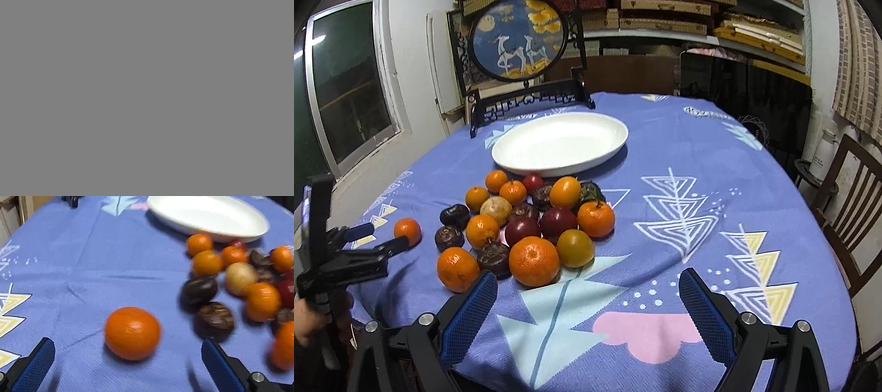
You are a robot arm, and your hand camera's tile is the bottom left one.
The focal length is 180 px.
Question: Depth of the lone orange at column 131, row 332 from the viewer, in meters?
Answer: 0.126 metres

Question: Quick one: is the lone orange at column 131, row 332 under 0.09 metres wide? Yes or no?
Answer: Yes

